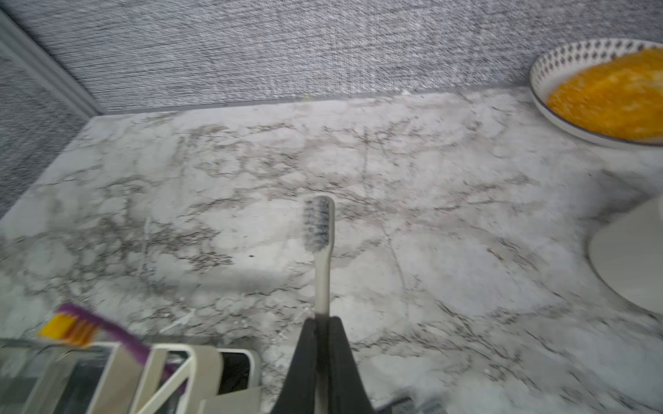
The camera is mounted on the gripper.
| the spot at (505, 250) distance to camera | 10.5 inches |
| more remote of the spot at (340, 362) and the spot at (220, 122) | The spot at (220, 122) |
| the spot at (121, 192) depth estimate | 17.7 inches |
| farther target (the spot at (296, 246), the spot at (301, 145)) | The spot at (301, 145) |
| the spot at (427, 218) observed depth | 12.1 inches |
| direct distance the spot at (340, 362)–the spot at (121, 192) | 21.7 inches |
